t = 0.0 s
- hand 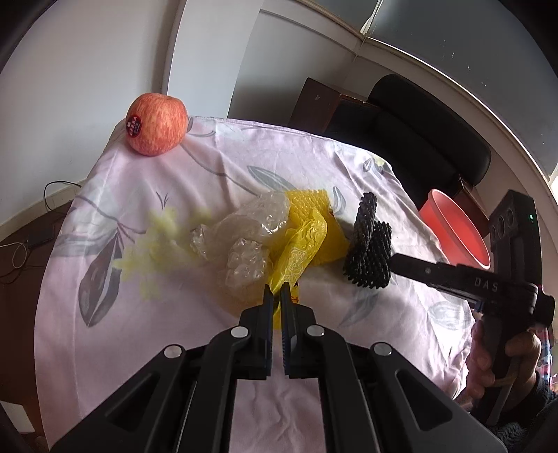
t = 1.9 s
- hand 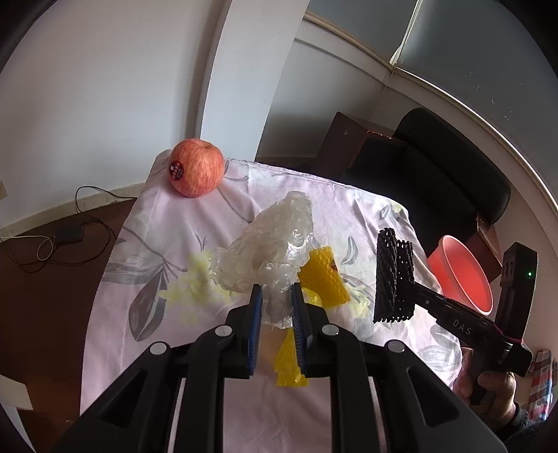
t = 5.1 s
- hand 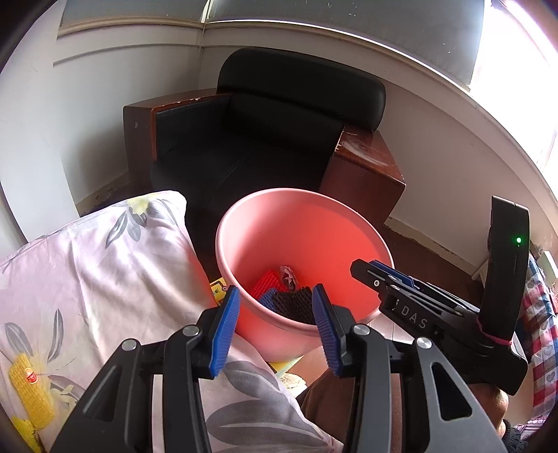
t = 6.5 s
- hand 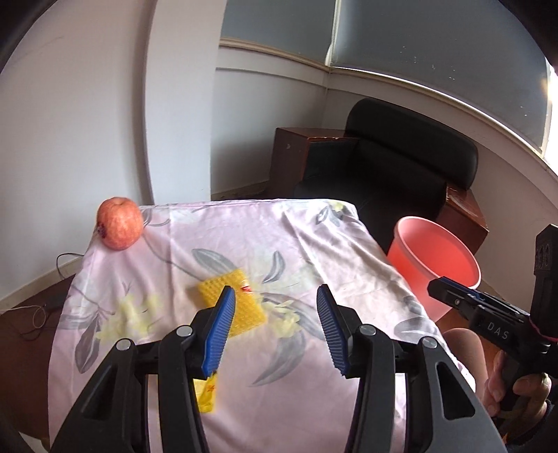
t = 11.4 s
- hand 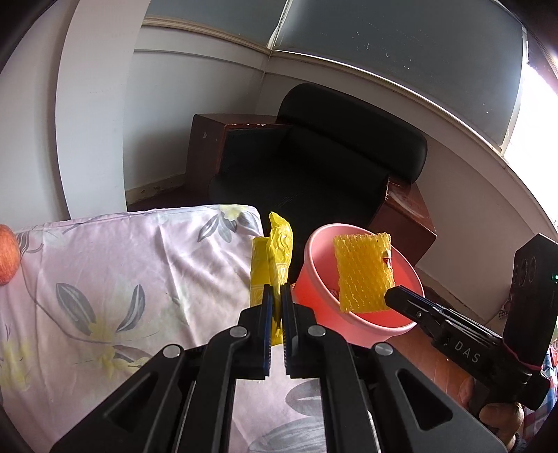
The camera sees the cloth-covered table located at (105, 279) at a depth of 0.20 m.
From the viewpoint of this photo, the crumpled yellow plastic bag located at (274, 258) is 0.13 m away.
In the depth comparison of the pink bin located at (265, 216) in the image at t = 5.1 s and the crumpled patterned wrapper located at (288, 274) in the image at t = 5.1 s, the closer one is the pink bin.
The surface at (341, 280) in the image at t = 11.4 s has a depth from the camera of 0.19 m.
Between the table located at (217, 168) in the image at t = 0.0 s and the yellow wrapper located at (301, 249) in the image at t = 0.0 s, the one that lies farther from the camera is the table.
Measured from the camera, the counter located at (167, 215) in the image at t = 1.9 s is 0.25 m away.
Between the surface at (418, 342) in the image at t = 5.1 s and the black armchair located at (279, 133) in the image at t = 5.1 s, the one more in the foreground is the surface at (418, 342) in the image at t = 5.1 s.
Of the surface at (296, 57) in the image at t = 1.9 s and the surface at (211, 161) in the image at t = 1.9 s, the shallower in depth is the surface at (211, 161) in the image at t = 1.9 s.
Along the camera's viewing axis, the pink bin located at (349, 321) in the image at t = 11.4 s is 0.23 m out.
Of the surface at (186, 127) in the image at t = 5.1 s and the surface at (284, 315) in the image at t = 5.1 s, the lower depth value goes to the surface at (284, 315) in the image at t = 5.1 s.
